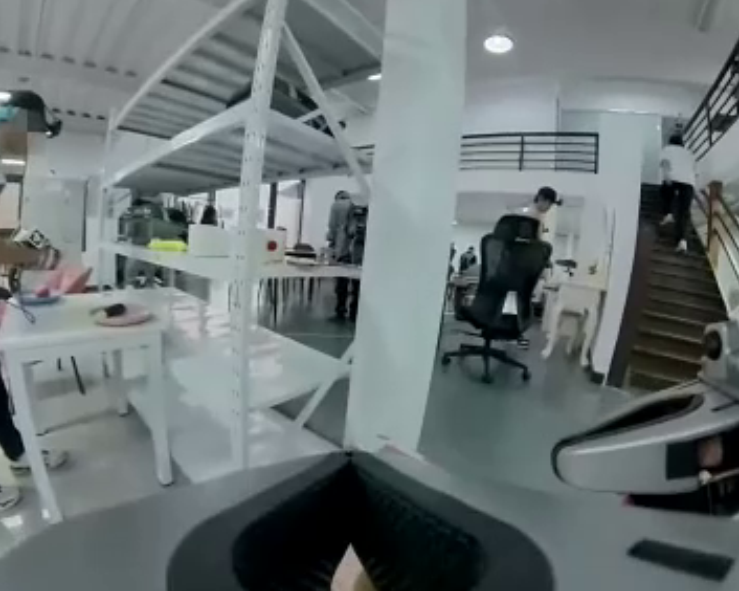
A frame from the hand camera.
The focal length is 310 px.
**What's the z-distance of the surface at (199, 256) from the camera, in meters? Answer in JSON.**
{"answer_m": 0.899}

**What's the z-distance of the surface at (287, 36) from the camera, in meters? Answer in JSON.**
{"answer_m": 0.687}

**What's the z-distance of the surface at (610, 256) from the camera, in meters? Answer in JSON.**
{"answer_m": 2.585}

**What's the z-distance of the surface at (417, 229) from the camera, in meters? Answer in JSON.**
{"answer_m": 0.979}

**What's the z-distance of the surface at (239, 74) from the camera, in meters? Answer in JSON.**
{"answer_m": 1.196}

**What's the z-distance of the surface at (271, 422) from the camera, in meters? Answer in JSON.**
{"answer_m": 1.512}

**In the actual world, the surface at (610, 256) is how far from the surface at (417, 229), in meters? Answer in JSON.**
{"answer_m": 2.640}

